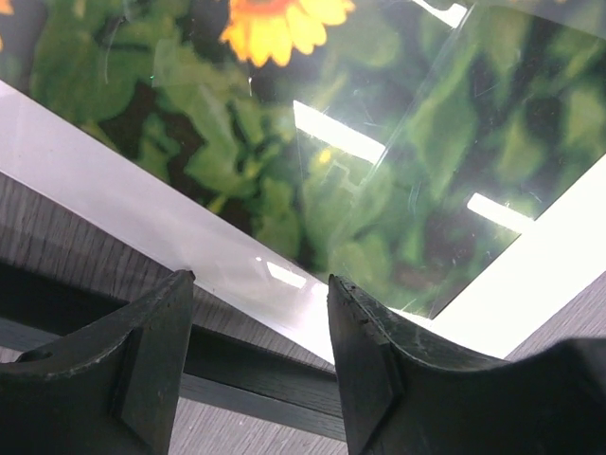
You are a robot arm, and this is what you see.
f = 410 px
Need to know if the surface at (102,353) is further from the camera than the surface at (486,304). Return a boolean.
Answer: False
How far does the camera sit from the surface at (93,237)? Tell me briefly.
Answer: About 0.134 m.
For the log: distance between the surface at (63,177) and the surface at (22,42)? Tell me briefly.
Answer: Looks like 0.039 m.
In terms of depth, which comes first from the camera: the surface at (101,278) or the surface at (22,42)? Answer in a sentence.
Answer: The surface at (22,42) is in front.
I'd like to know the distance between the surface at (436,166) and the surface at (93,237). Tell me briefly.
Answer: Approximately 0.122 m.
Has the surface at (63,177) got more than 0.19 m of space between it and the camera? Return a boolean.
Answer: False
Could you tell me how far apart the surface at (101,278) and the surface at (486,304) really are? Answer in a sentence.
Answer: That's roughly 0.161 m.
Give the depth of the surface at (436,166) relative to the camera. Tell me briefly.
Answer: Maybe 0.150 m.
